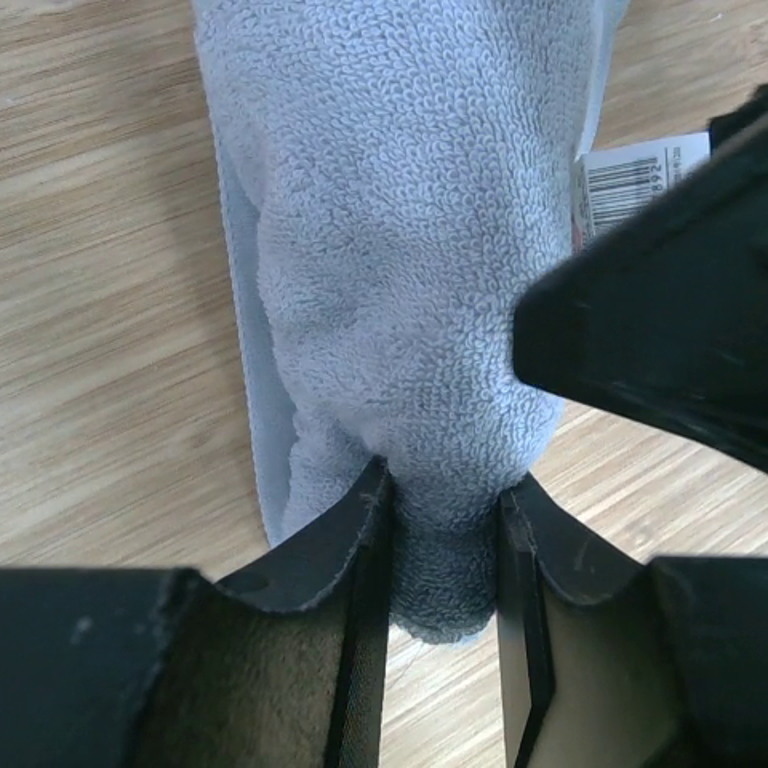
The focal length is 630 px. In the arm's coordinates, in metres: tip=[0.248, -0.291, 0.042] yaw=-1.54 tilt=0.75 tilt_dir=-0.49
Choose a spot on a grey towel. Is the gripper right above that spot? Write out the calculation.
Grey towel: at (400, 136)
Going straight down, the gripper lands at: (404, 428)
Error right in the picture ≈ -0.020 m
Error up in the picture ≈ 0.069 m
Picture right, in the arm's axes = (cos(yaw), sin(yaw)) = (cos(-1.54), sin(-1.54)) = (0.031, -1.000)
Picture up, in the arm's axes = (-sin(yaw), cos(yaw)) = (1.000, 0.031)
Move = error right × picture right + error up × picture up = -0.020 × (0.031, -1.000) + 0.069 × (1.000, 0.031) = (0.068, 0.022) m
New position = tip + move = (0.248, -0.291) + (0.068, 0.022) = (0.316, -0.269) m
Length of the move = √(0.068² + 0.022²) = 0.071 m
Lined up (within 0.02 m)? 0.071 ≥ 0.02, so no
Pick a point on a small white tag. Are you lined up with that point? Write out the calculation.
Small white tag: at (616, 183)
Going straight down, the gripper lands at: (404, 428)
Error right in the picture ≈ 0.033 m
Error up in the picture ≈ 0.064 m
Picture right, in the arm's axes = (cos(yaw), sin(yaw)) = (cos(-1.54), sin(-1.54)) = (0.031, -1.000)
Picture up, in the arm's axes = (-sin(yaw), cos(yaw)) = (1.000, 0.031)
Move = error right × picture right + error up × picture up = 0.033 × (0.031, -1.000) + 0.064 × (1.000, 0.031) = (0.065, -0.031) m
New position = tip + move = (0.248, -0.291) + (0.065, -0.031) = (0.313, -0.322) m
Length of the move = √(0.065² + (-0.031)²) = 0.072 m
Lined up (within 0.02 m)? 0.072 ≥ 0.02, so no
